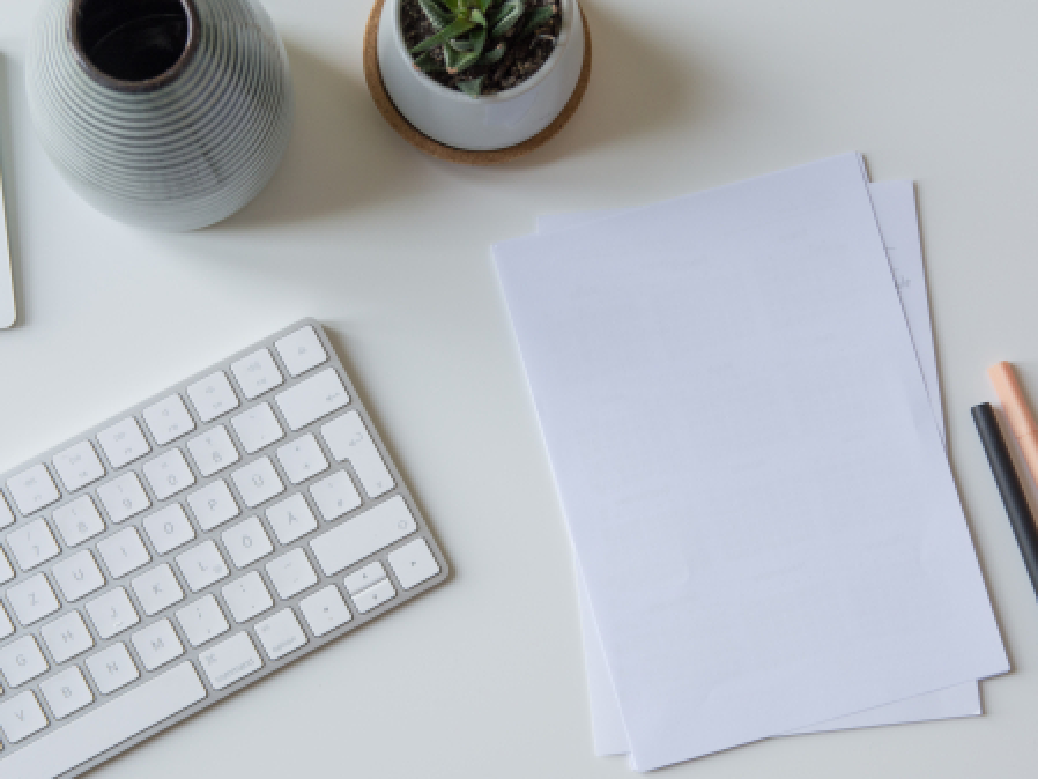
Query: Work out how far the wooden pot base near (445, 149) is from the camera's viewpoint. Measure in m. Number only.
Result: 0.592
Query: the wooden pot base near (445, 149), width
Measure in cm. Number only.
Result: 8.1
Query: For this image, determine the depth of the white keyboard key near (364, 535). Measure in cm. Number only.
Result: 58.3
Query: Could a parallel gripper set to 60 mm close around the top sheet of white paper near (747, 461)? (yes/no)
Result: No
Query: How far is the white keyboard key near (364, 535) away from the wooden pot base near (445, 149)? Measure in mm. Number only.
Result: 155
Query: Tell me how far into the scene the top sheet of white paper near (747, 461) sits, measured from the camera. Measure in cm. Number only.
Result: 60.1
